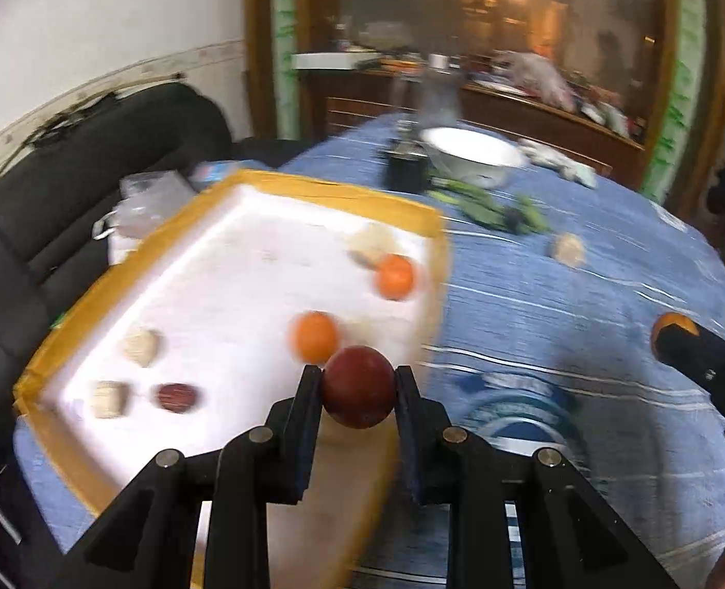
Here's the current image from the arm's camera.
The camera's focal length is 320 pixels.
1. The round dark-red fruit at (x=359, y=386) from the yellow-rimmed white tray at (x=237, y=186), distance?
11.3 in
2. The yellow-rimmed white tray at (x=237, y=186): less than 22 in from camera?
yes
3. i need the depth for the spot at (x=427, y=45)
33.4 in
